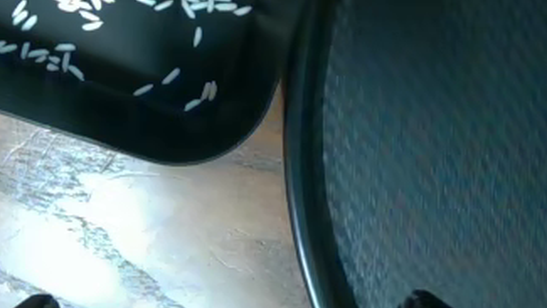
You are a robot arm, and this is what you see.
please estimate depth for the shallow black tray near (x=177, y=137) 6.7 inches
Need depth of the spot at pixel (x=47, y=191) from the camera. 7.4 inches
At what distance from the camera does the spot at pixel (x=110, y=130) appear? 6.4 inches
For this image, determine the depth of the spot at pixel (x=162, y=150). 6.5 inches
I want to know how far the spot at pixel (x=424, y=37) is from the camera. 7.5 inches
